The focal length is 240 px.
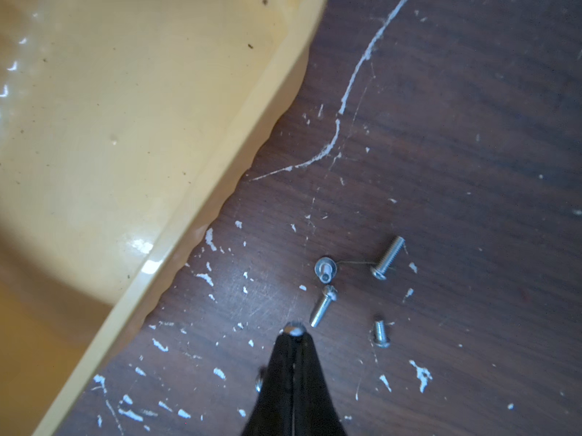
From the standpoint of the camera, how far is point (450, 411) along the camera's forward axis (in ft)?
0.457

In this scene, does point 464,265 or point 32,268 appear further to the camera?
point 32,268

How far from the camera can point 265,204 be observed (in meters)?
0.135

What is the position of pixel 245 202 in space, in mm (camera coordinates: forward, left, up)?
(135, 25, 8)

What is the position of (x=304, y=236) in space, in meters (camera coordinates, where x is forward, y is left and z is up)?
(0.135, -0.008, -0.009)

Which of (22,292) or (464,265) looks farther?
(22,292)

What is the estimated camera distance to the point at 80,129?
13.8 centimetres

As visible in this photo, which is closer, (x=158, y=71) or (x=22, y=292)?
(x=158, y=71)

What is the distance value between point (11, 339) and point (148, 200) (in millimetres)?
109

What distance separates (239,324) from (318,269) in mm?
56

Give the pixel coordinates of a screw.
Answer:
(294, 331)

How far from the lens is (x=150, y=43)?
0.128 meters

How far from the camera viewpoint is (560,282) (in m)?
0.125

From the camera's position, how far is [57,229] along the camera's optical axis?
5.83 inches

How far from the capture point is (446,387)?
13.8cm

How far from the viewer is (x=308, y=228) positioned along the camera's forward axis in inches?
5.27

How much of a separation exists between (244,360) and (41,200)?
153 mm

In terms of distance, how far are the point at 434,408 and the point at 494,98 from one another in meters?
0.156
